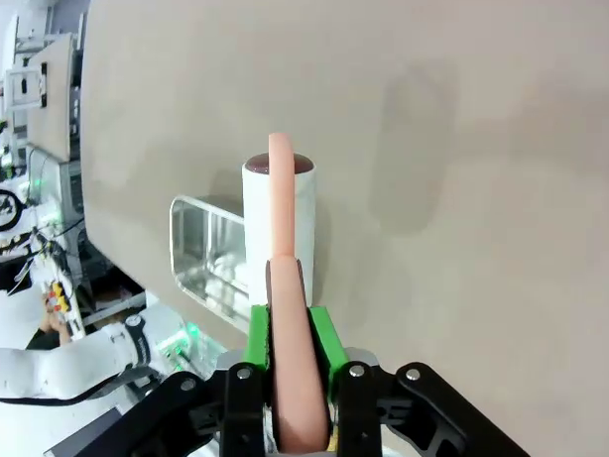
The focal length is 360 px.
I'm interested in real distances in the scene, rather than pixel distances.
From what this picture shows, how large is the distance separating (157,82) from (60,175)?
1.322 m

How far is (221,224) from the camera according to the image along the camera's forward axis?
45.0cm

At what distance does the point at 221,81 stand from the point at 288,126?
0.117m

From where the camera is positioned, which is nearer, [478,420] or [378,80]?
[478,420]

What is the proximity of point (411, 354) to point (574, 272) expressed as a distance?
0.174 metres

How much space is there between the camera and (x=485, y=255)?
0.875 ft

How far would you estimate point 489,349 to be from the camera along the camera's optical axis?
277 mm

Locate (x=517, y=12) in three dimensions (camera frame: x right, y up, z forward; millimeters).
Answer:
(160, 164, 202)

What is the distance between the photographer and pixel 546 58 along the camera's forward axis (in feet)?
0.658

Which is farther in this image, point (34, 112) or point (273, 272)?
point (34, 112)

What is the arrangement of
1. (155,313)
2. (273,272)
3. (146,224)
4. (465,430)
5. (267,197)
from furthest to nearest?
(155,313)
(146,224)
(267,197)
(273,272)
(465,430)

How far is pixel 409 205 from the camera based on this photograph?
29.9cm

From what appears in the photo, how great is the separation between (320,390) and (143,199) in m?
0.551

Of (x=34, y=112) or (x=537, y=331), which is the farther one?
(x=34, y=112)

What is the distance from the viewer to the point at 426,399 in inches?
3.58

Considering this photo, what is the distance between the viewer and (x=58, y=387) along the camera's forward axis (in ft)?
1.742

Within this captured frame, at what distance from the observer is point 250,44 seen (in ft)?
1.182

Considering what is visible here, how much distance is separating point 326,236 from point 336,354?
0.811 ft

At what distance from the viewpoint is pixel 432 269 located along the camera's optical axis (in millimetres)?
298

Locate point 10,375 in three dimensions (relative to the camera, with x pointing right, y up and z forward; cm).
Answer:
(-58.0, -28.7, 49.3)

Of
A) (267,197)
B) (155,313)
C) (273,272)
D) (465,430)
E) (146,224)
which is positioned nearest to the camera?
(465,430)

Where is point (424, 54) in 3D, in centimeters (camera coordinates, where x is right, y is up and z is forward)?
(9.7, 14.2, 25.8)

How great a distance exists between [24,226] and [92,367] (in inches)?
48.74
